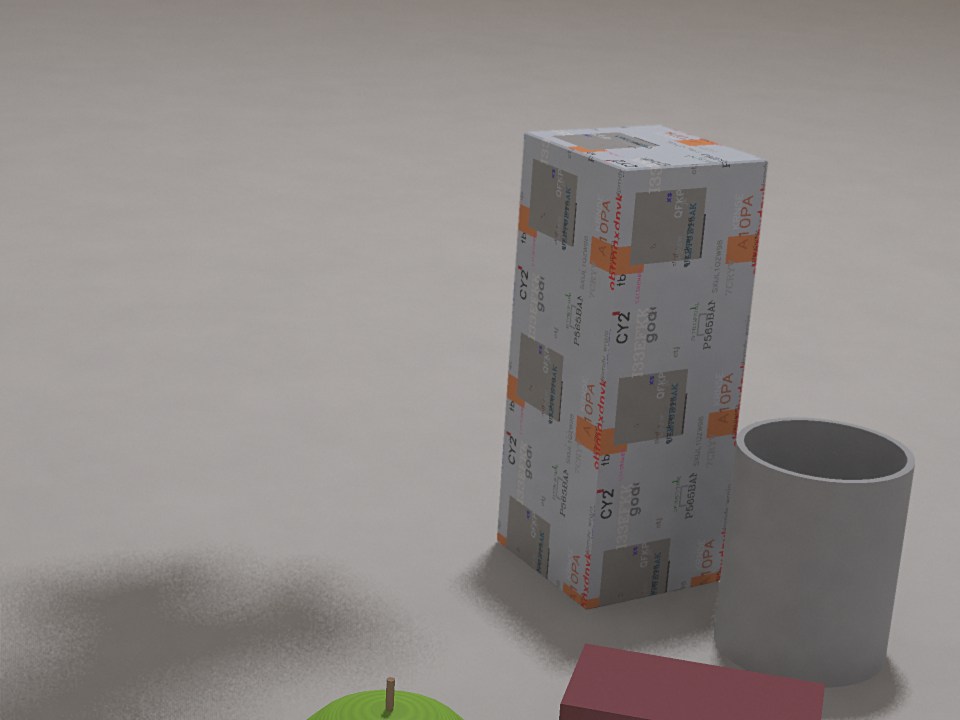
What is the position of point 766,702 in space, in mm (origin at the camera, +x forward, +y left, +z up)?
(544, -92, -110)

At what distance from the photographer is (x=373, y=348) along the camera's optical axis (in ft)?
3.40

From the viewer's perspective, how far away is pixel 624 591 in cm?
72.6

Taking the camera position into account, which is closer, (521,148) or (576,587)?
(576,587)

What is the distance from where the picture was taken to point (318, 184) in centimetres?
145.0

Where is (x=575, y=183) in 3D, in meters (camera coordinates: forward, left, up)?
(0.690, -0.039, 0.072)

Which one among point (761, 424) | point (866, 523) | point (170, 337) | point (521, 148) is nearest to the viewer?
point (866, 523)

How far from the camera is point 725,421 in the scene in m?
0.73

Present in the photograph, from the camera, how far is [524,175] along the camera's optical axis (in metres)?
0.72

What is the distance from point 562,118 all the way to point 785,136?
0.775 ft

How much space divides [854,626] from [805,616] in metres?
0.02

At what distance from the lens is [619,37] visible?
2461 mm

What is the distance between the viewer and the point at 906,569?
2.551ft

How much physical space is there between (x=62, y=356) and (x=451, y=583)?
0.36 meters

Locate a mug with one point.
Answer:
(812, 549)

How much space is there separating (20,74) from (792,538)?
4.685 ft

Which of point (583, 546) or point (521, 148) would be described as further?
point (521, 148)

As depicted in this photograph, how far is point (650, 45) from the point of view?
7.873 ft
